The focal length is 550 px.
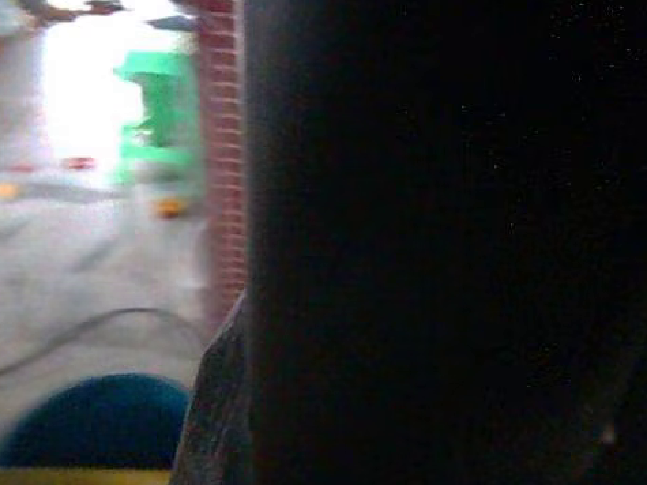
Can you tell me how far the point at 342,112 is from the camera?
4.9 centimetres

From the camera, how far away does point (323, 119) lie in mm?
50

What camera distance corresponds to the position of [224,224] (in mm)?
747

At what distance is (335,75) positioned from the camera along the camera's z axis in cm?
4.8

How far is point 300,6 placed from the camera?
0.05 metres

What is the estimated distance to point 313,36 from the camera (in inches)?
1.84

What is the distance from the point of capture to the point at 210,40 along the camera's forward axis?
24.68 inches

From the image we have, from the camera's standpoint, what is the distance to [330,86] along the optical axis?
4.8 centimetres

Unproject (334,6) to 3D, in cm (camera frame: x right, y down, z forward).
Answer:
(0.1, -2.0, 4.6)

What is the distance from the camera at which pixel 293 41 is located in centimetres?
4.7
